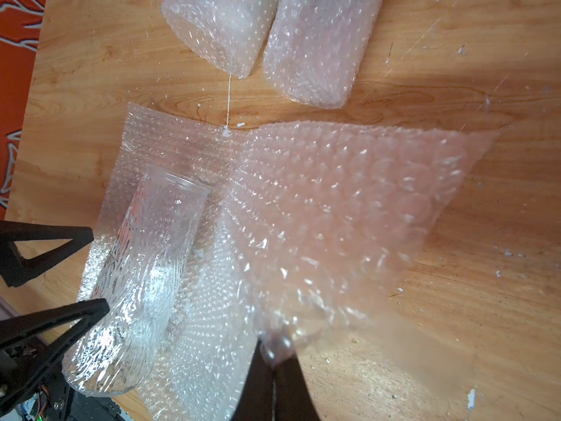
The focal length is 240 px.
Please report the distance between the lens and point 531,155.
162 millimeters.
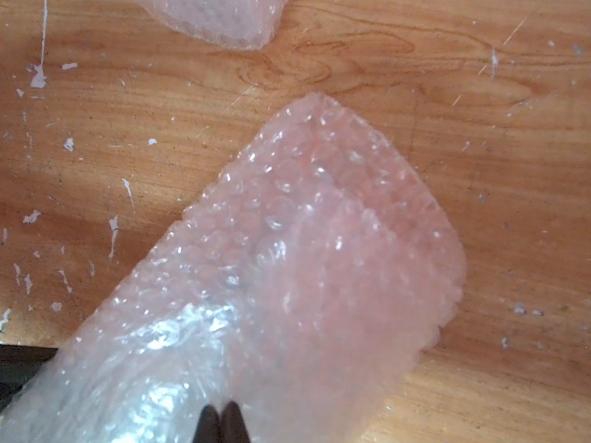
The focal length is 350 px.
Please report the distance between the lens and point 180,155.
172 millimeters.
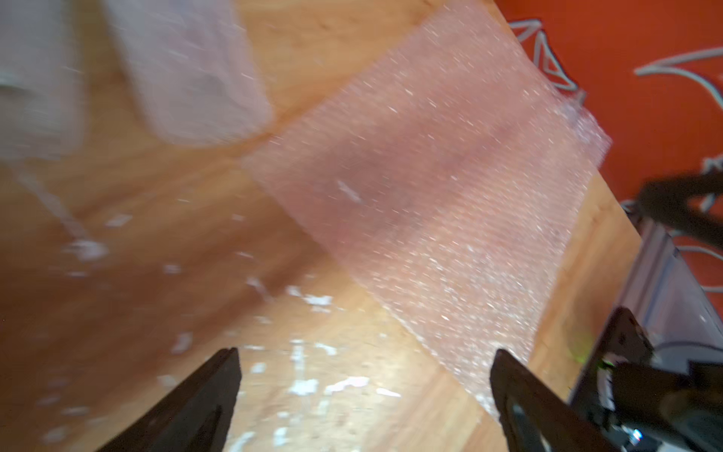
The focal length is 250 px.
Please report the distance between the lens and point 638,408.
260 millimeters.
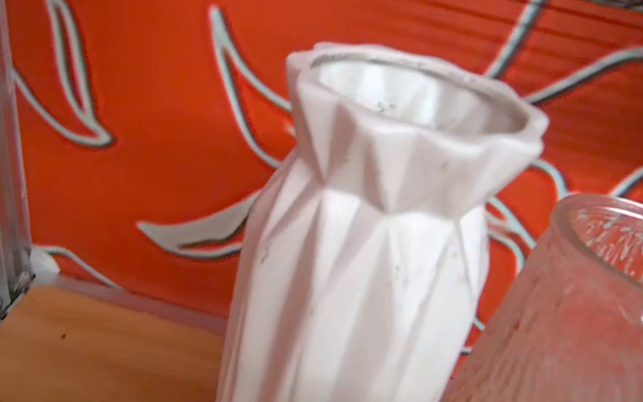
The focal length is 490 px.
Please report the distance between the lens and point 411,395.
156 millimeters.
